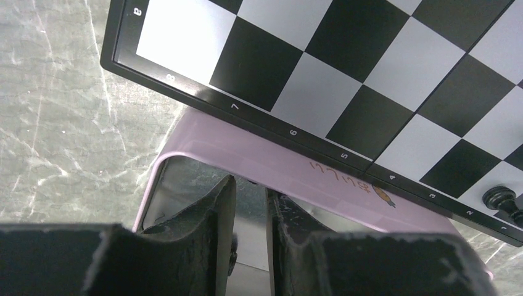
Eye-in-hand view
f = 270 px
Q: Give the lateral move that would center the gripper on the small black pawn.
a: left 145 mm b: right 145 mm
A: b
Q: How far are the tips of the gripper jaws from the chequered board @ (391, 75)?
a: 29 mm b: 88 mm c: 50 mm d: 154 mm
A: b
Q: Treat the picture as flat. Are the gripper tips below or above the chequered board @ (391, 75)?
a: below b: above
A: a
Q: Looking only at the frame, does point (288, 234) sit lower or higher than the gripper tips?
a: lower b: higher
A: a
